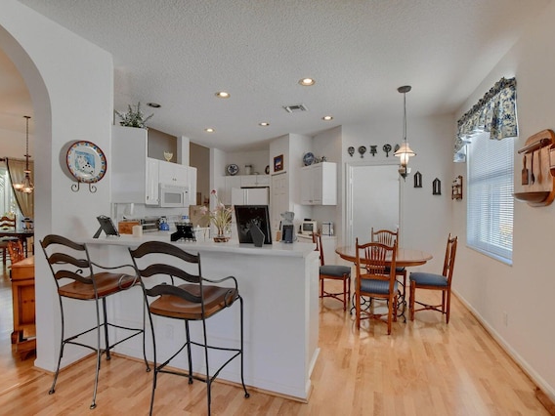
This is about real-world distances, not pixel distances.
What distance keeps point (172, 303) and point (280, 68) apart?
7.94 ft

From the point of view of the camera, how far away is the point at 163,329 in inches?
96.1

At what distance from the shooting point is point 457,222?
4.38m

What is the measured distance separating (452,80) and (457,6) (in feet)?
4.70

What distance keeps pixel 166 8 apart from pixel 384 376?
3149 millimetres

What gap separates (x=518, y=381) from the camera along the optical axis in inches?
87.8

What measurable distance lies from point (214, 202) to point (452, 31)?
5.15 meters

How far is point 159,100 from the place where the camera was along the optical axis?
12.8 feet

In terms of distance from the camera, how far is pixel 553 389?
1985 mm

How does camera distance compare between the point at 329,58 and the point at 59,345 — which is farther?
the point at 329,58

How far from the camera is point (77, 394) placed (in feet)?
6.85

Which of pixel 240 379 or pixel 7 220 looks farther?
pixel 7 220

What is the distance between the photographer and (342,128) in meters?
5.18

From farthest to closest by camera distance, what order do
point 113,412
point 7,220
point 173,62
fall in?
point 7,220
point 173,62
point 113,412

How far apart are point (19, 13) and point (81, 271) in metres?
1.92

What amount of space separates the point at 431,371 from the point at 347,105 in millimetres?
3252

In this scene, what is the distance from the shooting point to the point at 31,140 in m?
6.25

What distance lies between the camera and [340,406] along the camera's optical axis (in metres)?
1.95

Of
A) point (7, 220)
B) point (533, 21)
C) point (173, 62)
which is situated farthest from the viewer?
point (7, 220)

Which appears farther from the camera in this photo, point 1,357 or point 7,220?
point 7,220

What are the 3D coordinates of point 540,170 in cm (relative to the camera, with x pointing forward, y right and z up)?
(214, 187, 27)

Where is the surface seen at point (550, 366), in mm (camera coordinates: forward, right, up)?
(2036, 1854, -1078)

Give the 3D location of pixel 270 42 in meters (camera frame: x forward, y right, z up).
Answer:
(2.58, -0.06, 1.42)
